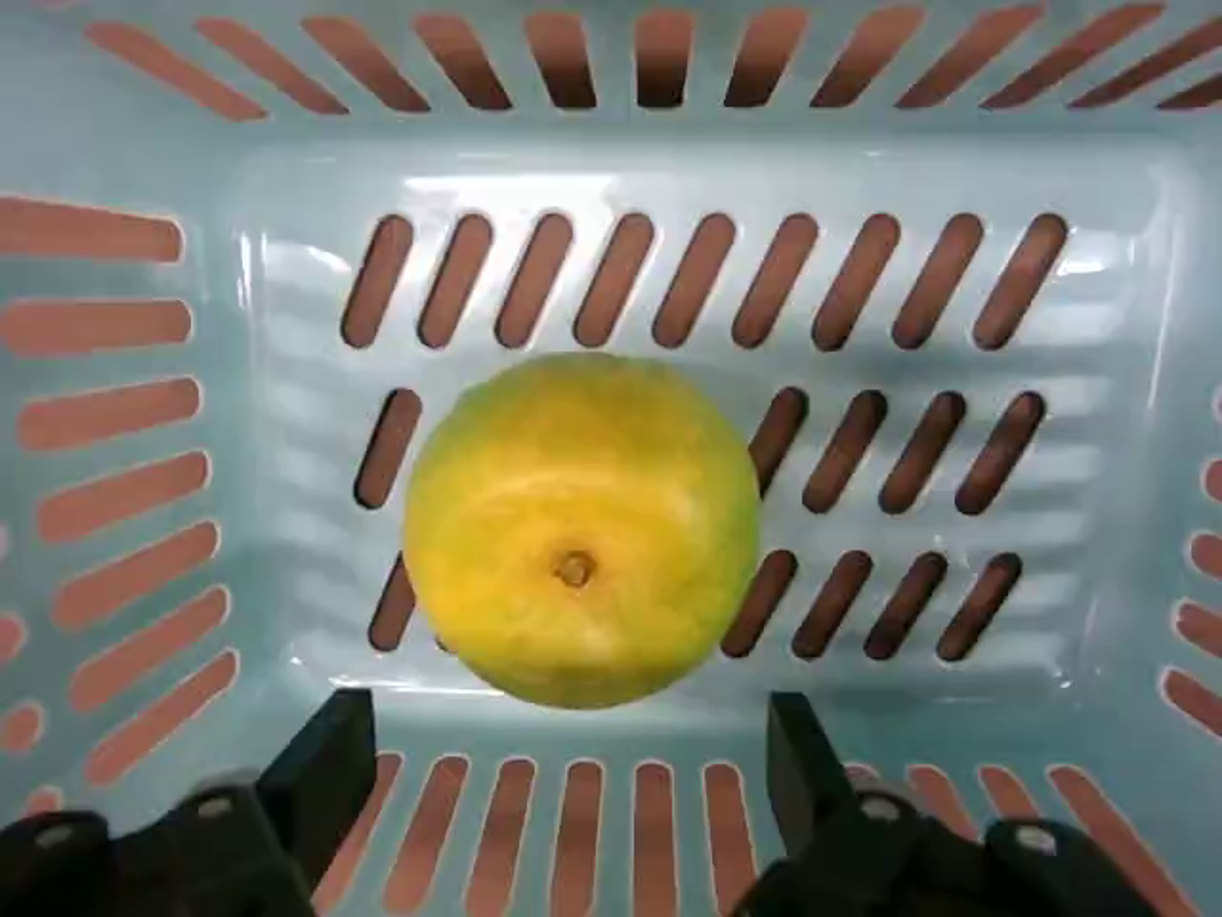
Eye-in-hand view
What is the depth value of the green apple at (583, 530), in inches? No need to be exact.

About 6 in from the camera.

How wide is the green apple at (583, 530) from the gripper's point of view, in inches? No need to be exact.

Something like 3 in.

